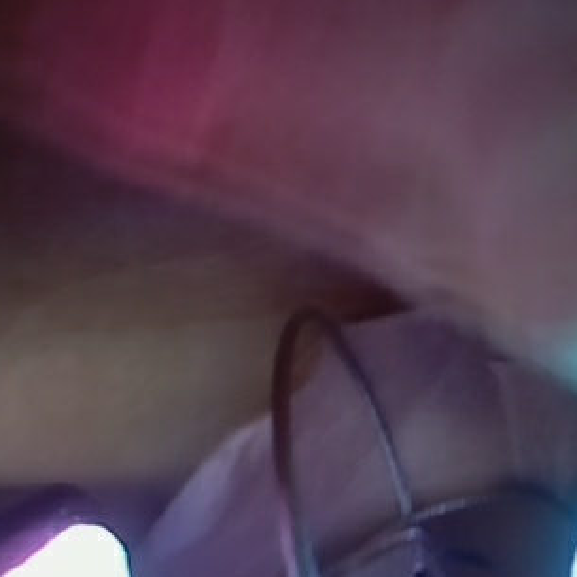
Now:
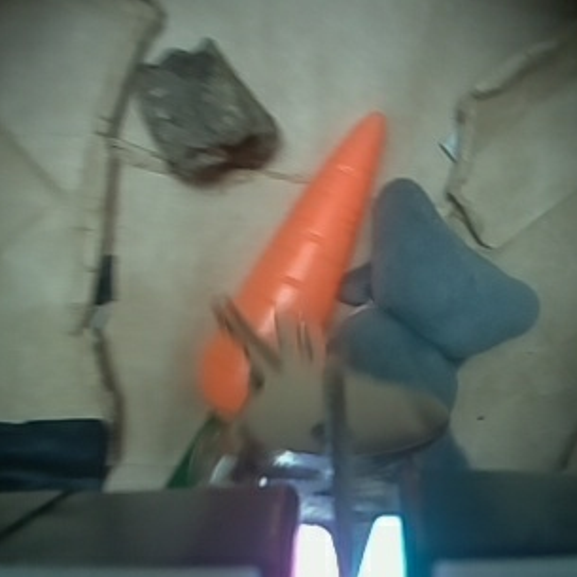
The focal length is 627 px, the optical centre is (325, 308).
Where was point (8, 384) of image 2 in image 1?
out of view
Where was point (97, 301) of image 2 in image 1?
out of view
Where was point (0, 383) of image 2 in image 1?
out of view
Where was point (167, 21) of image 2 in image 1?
out of view
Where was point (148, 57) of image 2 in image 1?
out of view
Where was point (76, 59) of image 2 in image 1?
out of view
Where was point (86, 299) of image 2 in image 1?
out of view
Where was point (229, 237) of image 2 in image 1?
out of view
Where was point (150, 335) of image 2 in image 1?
out of view
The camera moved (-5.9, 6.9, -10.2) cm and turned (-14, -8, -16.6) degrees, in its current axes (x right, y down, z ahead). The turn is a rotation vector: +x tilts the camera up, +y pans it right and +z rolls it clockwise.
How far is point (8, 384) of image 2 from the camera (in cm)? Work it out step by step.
Match in image 1: out of view, so can't triangulate
Estimated depth: about 18.3 cm
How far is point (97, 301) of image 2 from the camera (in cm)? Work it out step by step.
Match in image 1: out of view, so can't triangulate
Estimated depth: about 18.3 cm
